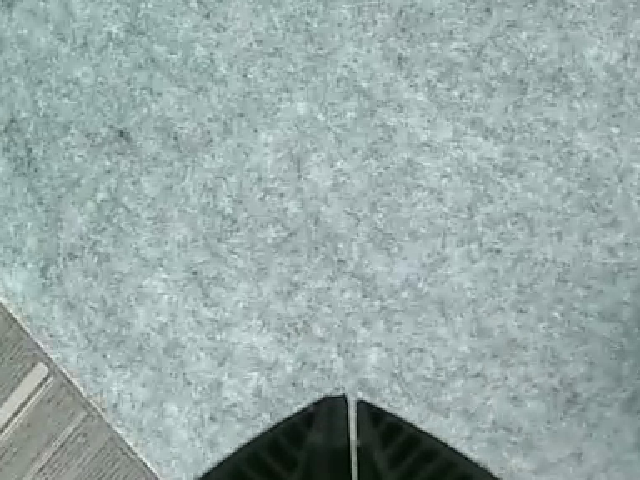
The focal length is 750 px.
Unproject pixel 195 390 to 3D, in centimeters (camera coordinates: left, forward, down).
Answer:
(4.2, 25.9, 5.2)

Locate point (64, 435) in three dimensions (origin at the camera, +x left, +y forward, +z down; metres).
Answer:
(0.338, 1.025, 0.261)

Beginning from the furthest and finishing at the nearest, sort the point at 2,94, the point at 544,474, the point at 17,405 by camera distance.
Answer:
the point at 17,405, the point at 2,94, the point at 544,474

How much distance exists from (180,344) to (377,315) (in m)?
0.070

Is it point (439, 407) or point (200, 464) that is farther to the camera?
point (200, 464)

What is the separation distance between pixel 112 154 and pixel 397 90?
0.103 meters

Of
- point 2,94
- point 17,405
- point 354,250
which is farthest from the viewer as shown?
point 17,405

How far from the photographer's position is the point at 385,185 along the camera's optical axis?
24.2 cm

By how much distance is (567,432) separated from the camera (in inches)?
8.60

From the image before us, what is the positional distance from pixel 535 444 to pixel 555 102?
0.342 ft

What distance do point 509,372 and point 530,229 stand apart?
0.045 meters

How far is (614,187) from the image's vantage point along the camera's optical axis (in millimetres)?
219

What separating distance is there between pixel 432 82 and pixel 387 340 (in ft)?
0.273

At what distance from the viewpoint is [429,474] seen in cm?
10.8

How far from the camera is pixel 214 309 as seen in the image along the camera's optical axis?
258mm

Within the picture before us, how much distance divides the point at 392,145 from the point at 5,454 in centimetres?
96.6

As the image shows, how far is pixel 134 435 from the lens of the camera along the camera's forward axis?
265 millimetres

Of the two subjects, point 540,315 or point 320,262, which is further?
point 320,262

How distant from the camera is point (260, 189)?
25.5 centimetres

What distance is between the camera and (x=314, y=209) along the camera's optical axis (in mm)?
249

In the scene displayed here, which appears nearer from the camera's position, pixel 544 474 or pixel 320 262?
pixel 544 474

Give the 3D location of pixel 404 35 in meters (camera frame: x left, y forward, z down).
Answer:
(-0.027, 0.243, -0.065)

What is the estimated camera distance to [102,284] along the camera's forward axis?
272 mm
